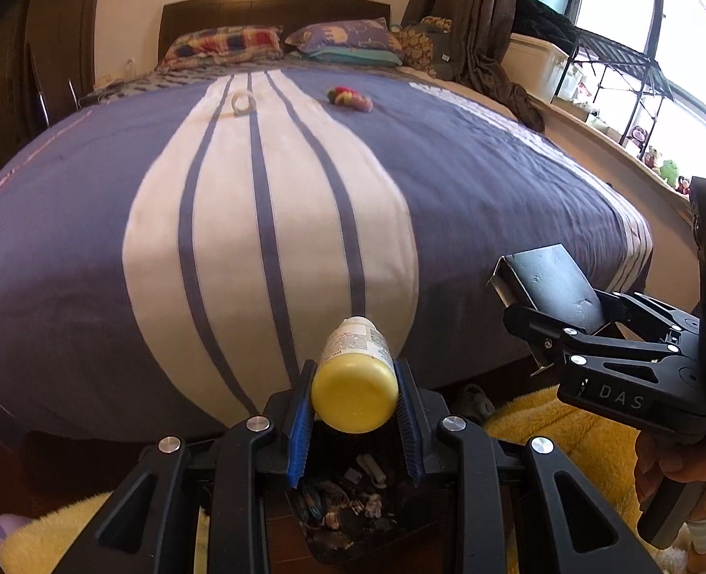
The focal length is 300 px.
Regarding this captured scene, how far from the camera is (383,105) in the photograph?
0.44 meters

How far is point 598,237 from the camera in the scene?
304 millimetres

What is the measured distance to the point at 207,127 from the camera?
297mm

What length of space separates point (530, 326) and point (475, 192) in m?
0.15

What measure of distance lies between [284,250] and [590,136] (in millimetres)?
1233

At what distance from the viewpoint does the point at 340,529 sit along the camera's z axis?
1.324ft

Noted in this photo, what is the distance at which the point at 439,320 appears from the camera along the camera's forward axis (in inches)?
9.55

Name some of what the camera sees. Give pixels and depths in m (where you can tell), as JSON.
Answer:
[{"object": "dark trash bin", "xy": [342, 503], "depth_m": 0.438}, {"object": "small yellow bottle", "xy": [355, 385], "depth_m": 0.093}, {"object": "tape roll", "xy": [242, 102], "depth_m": 0.375}, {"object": "colourful hair tie", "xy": [349, 98]}, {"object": "black box", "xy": [552, 283], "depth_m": 0.157}, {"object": "rack", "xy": [624, 57]}]

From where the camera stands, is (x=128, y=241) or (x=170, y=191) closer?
(x=128, y=241)

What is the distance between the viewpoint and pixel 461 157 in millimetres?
288

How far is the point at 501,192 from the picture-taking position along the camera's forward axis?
10.08 inches

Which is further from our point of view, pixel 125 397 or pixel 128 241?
pixel 125 397

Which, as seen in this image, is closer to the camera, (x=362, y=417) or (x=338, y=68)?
(x=362, y=417)

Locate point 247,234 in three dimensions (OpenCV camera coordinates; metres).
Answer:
(-0.066, -0.033, 0.177)

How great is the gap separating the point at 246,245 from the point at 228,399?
15.4cm

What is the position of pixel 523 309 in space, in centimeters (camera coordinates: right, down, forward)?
(9.4, 1.2, 14.5)

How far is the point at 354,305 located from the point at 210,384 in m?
0.14

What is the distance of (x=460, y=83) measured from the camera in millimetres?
1264
